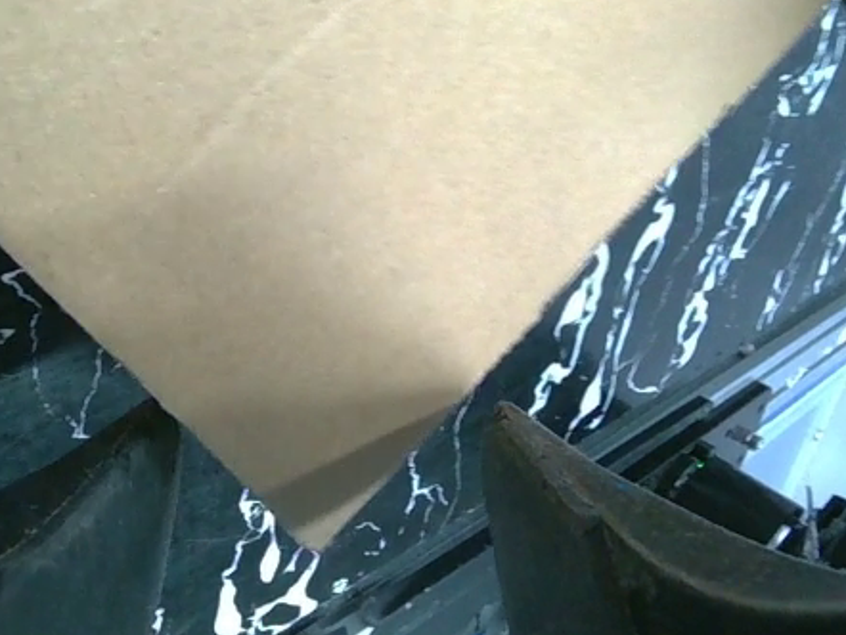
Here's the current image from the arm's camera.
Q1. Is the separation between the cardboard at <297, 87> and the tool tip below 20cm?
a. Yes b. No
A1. a

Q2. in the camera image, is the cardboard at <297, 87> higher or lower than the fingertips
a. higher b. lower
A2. a

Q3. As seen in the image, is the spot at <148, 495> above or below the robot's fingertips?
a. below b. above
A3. a

